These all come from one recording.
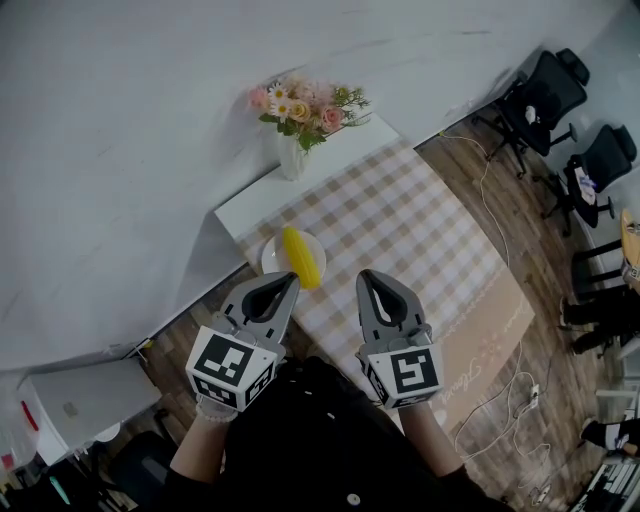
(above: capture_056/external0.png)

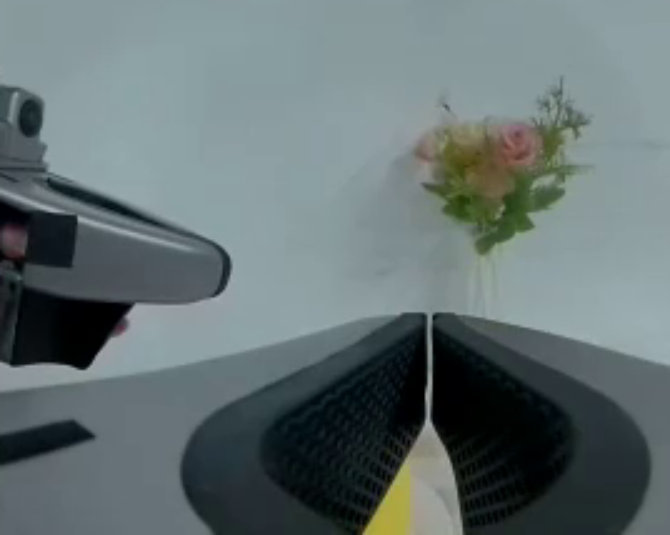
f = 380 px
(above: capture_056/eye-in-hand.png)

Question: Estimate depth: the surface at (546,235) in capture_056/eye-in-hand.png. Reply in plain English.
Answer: From where the picture was taken, the surface at (546,235) in capture_056/eye-in-hand.png is about 46 centimetres away.

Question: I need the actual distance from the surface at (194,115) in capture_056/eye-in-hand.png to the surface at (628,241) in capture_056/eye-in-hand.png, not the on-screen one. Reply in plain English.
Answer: The surface at (194,115) in capture_056/eye-in-hand.png and the surface at (628,241) in capture_056/eye-in-hand.png are 66 centimetres apart.

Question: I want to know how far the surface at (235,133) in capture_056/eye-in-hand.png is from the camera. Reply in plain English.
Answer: The distance between the camera and the surface at (235,133) in capture_056/eye-in-hand.png comes out to 49 centimetres.

